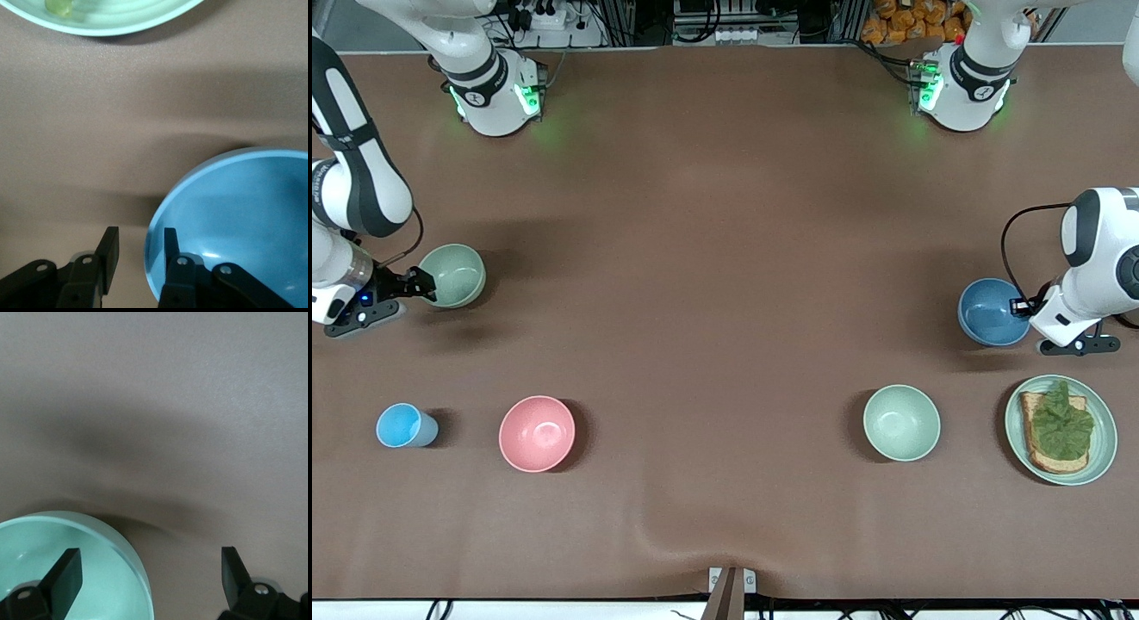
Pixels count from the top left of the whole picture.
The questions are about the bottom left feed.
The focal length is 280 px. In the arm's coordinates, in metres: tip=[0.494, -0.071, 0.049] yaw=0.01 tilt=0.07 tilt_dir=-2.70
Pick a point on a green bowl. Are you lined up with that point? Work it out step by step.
Green bowl: pixel (17, 567)
Going straight down, the gripper lands at: (160, 519)
Error right in the image: about -0.109 m
Error up in the image: about -0.033 m
Image right, in the arm's axes = (cos(yaw), sin(yaw)) = (cos(0.01), sin(0.01)) = (1.000, 0.010)
Image up, in the arm's axes = (-sin(yaw), cos(yaw)) = (-0.010, 1.000)
Move = error right * image right + error up * image up = -0.109 * (1.000, 0.010) + (-0.033) * (-0.010, 1.000) = (-0.109, -0.034) m
New position = tip + move = (0.494, -0.071) + (-0.109, -0.034) = (0.385, -0.105) m
Length of the move = sqrt((-0.109)^2 + (-0.034)^2) = 0.114 m
Lined up (within 0.02 m)? 0.114 >= 0.02, so no
